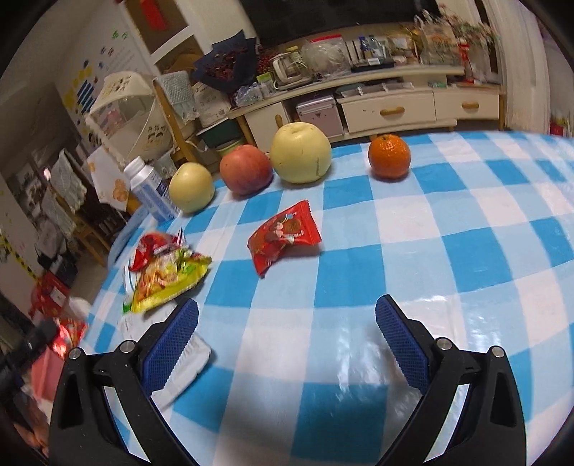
Operator: Based on this photo, what's the distance between the white wrapper at (190, 362) and the small red packet at (283, 237)? Report lengths in cm.
Robot: approximately 13.5 centimetres
Operator: I'd like the distance from the camera to the yellow snack packet at (169, 283). Report lengths in cm.
Robot: approximately 19.3 centimetres
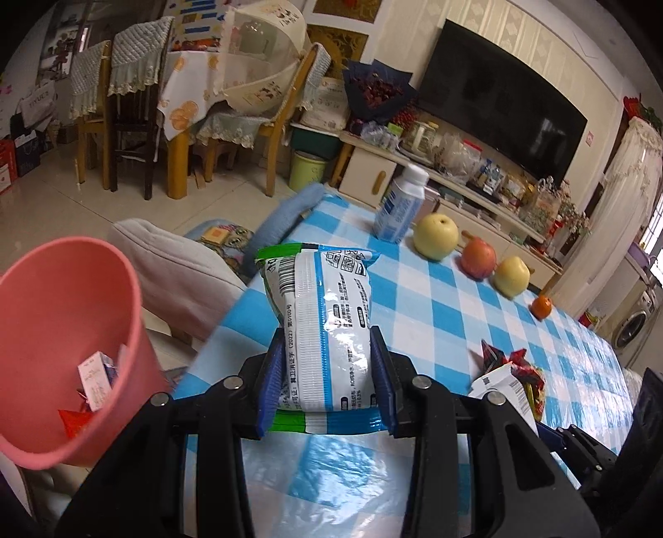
Operator: Based on this photo, what's the distance between the blue-edged packet at (327, 298) and pixel (411, 193)? Report lengths in cm.
Robot: approximately 31.3 centimetres
Operator: I'd like the distance from the camera to the blue-edged packet at (327, 298). Report lengths in cm.
Robot: approximately 11.2 centimetres
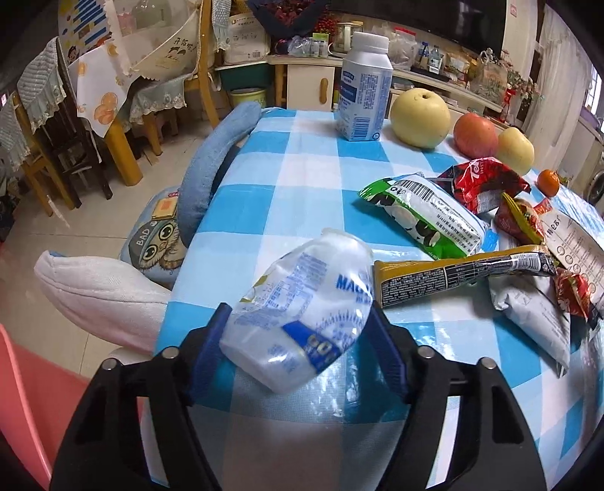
Operator: Based on this photo, what's the distance between the red wrapper at (483, 181) and the blue-checked table at (302, 178)? Report lengths in cm.
Robot: approximately 16.6 centimetres
Operator: I'd like the distance from the camera to pixel (255, 317). Report lengths in cm.
Robot: approximately 9.9 centimetres
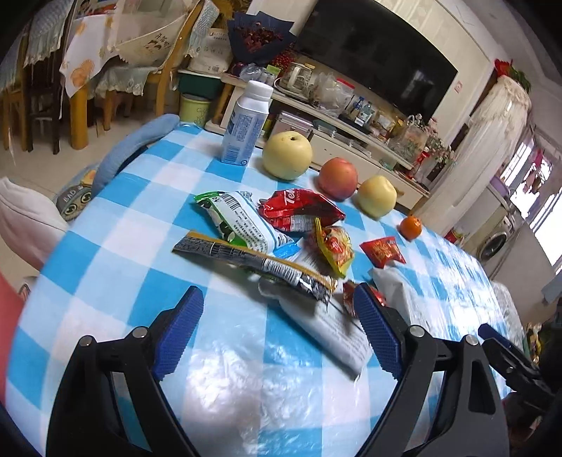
Operator: Based on this photo, what's the distance between the long black-and-gold foil wrapper at (253, 264) and pixel (177, 129)? Report lengths in cm.
Robot: approximately 33.2 centimetres
Operator: I'd like the distance from the camera to pixel (100, 281). Report lengths in cm.
Robot: approximately 13.1 centimetres
